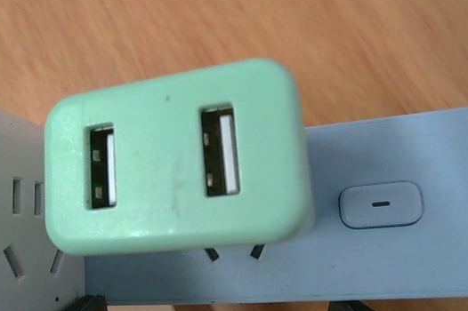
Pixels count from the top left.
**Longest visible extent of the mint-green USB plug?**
0.041 metres

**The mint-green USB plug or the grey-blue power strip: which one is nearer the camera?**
The mint-green USB plug

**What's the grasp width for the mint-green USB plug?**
0.025 metres

